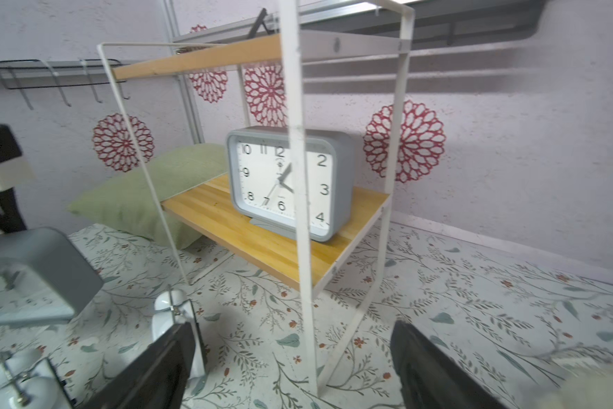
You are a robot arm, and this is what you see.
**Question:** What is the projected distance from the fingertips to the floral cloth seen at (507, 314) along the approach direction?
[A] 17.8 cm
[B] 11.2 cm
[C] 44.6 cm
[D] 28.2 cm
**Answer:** A

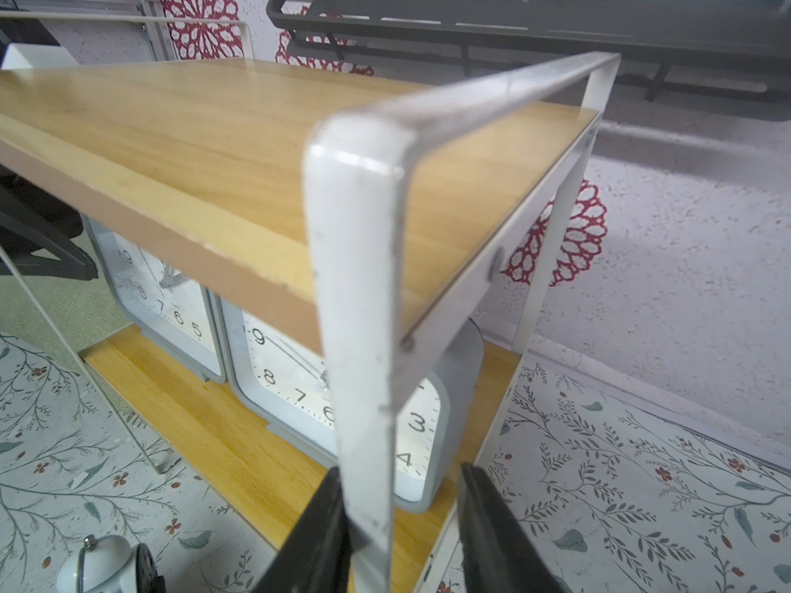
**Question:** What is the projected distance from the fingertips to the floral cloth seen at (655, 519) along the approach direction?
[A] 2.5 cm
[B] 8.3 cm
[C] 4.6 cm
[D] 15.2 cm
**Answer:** D

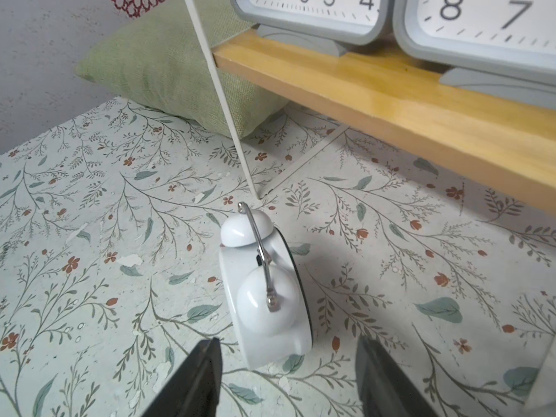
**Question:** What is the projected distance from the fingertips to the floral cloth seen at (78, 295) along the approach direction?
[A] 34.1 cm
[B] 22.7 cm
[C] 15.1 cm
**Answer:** C

